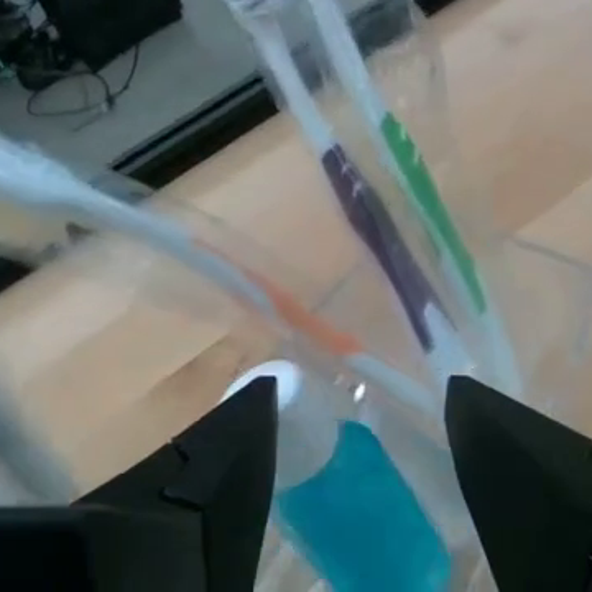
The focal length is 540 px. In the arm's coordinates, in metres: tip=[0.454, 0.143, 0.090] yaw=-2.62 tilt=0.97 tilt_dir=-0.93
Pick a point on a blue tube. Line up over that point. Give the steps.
Blue tube: pixel (354, 504)
Spot straight below the gripper: (367, 427)
Gap right in the picture ≈ -0.004 m
Gap up in the picture ≈ -0.016 m
Picture right, in the arm's axes = (cos(yaw), sin(yaw)) = (cos(-2.62), sin(-2.62)) = (-0.867, -0.498)
Picture up, in the arm's axes = (-sin(yaw), cos(yaw)) = (0.498, -0.867)
Move = gap right × picture right + gap up × picture up = -0.004 × (-0.867, -0.498) + (-0.016) × (0.498, -0.867) = (-0.004, 0.016) m
Target = tip + move = (0.454, 0.143) + (-0.004, 0.016) = (0.450, 0.159) m
Distance to move = √((-0.004)² + 0.016²) = 0.016 m
Lined up before the move (within 0.02 m)? 0.016 < 0.02, so yes
